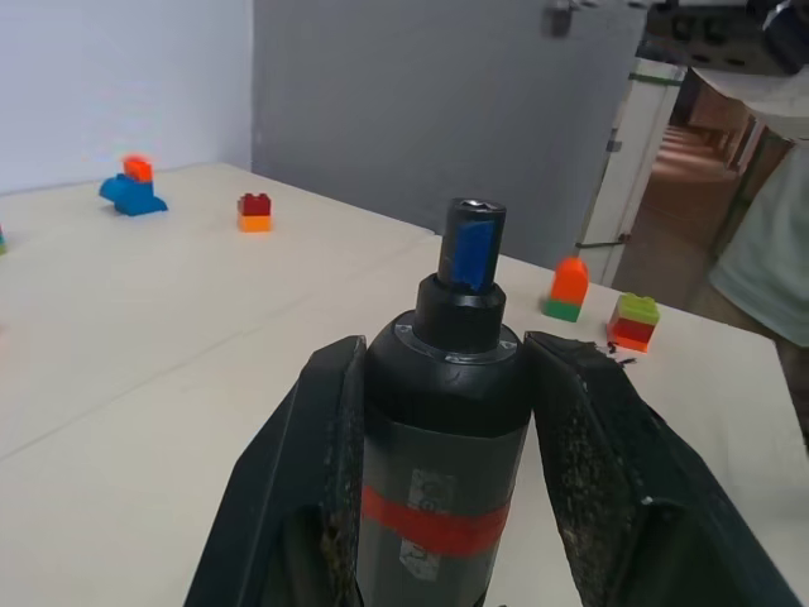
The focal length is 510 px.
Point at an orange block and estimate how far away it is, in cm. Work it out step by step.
Location: (571, 281)
Endpoints: (566, 302), (577, 258)
Size in the image = √((577 − 566)² + (302 − 258)²) = 45 px
Physical size ≈ 4.4 cm
Depth = focal length × physical size ÷ size in the image = 510 × 4.4 ÷ 45 = 49.9 cm
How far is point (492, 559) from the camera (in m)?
0.107
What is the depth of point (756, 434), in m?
0.352
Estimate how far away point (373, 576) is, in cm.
10.3
